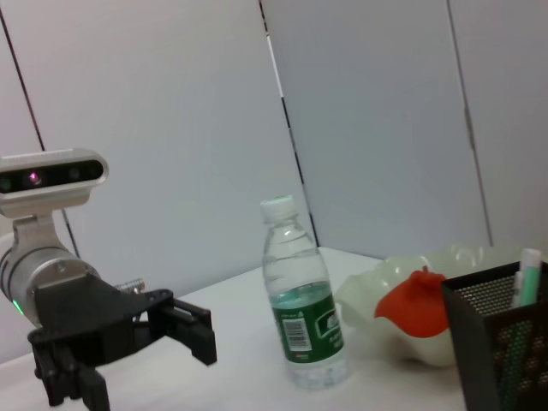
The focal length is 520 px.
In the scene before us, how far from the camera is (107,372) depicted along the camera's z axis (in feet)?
2.07

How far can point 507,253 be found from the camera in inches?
22.58

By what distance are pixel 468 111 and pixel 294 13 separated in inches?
14.33

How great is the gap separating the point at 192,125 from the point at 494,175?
0.49 metres

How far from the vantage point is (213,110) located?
884mm

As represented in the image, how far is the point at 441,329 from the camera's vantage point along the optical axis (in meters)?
0.44

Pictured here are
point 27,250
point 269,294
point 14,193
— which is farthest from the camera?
point 269,294

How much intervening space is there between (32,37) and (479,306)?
2.363 feet

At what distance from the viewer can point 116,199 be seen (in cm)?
83.8

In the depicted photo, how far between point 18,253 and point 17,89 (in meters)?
0.48

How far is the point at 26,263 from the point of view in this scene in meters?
0.38

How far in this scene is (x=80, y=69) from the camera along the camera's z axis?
801 millimetres

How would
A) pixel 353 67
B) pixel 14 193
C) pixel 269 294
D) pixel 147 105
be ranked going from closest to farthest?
pixel 14 193 < pixel 269 294 < pixel 353 67 < pixel 147 105

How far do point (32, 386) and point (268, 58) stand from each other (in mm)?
621

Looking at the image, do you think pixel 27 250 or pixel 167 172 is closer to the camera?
pixel 27 250

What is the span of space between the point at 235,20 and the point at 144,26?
15.4 cm

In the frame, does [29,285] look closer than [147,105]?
Yes

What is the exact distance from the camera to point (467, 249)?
1.951 ft

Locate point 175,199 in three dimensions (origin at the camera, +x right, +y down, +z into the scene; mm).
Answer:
(-176, -13, 874)

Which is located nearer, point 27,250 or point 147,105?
point 27,250

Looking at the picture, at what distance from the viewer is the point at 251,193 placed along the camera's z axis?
36.35 inches

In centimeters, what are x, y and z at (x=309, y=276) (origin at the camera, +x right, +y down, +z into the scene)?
(2.7, 6.3, 46.7)

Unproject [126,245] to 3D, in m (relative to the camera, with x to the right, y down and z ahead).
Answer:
(-0.251, 0.063, 0.851)
